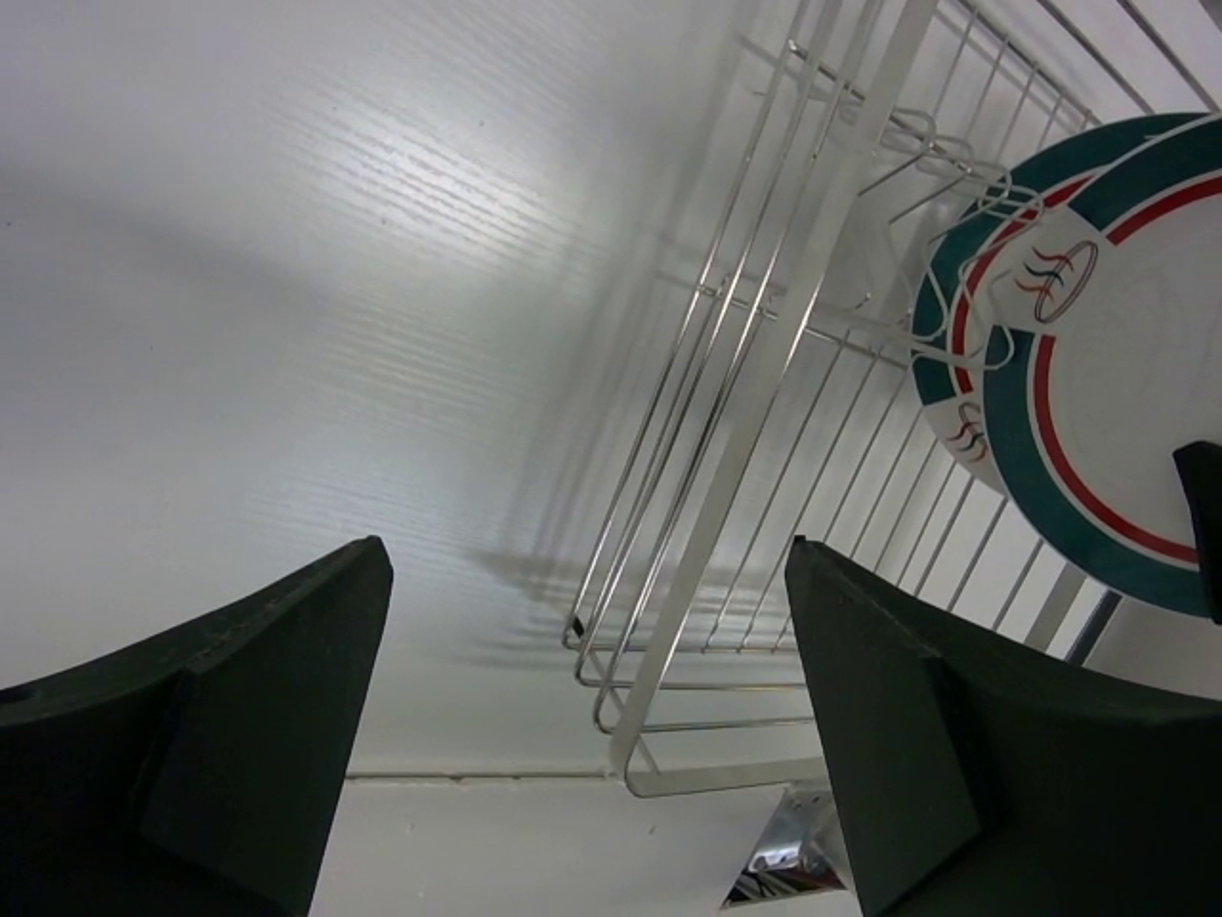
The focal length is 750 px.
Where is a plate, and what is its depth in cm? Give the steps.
Location: (1110, 295)
Edge pixels: (1102, 172), (1102, 581)
Span in the image = 581 - 172 = 409 px
True span ~ 19.1 cm
Distance = focal length * true span / span in the image = 750 * 19.1 / 409 = 35.0 cm
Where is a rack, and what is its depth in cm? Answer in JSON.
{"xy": [694, 562], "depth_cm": 29.7}
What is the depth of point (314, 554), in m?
0.32
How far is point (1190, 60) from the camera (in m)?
0.49
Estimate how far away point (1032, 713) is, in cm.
6.3
